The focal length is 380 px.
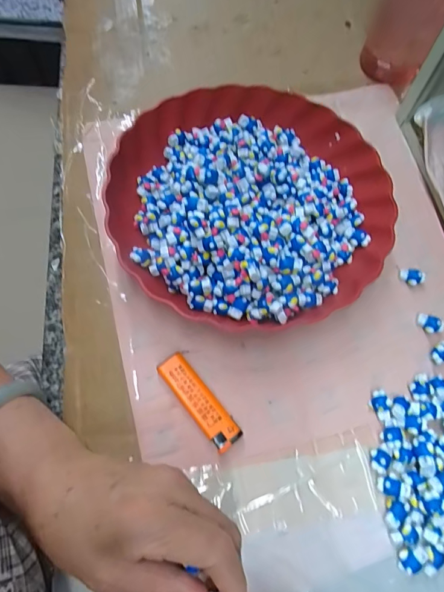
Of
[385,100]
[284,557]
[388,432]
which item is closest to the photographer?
[284,557]

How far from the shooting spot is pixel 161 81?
0.460 m

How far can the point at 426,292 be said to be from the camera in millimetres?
354

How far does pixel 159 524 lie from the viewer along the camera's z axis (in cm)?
18.8

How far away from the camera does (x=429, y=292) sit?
355 millimetres

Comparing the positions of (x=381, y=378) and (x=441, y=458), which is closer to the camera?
(x=441, y=458)

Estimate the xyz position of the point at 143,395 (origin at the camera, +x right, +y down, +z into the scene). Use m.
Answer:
(-0.061, 0.078, 0.299)

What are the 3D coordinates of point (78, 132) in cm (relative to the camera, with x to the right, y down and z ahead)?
(-15.0, -17.1, 40.1)

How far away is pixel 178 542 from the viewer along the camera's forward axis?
0.614 ft

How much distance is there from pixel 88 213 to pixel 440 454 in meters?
0.356

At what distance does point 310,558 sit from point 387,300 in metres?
0.215

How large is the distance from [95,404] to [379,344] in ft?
0.786

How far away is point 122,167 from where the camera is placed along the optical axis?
0.339 metres

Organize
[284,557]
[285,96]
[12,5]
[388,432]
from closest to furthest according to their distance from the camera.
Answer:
1. [284,557]
2. [388,432]
3. [285,96]
4. [12,5]

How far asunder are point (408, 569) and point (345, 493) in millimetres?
57

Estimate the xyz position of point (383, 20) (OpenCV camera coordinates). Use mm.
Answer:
(181, -309, 431)

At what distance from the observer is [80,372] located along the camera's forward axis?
0.997 ft

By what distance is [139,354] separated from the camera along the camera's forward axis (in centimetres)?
31.0

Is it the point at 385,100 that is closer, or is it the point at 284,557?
the point at 284,557

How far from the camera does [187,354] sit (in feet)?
1.042

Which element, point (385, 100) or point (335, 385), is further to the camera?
point (385, 100)

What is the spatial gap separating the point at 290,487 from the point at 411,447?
0.096 meters

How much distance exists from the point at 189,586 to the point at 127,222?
0.862 ft
